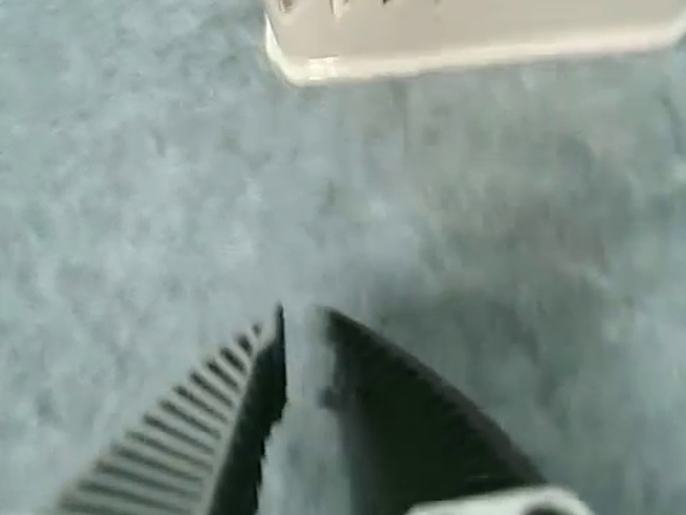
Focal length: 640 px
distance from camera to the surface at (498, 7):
190 millimetres
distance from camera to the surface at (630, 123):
193 millimetres
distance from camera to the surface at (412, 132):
201 millimetres
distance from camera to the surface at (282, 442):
171 millimetres
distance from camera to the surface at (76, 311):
192 millimetres
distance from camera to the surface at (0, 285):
198 millimetres
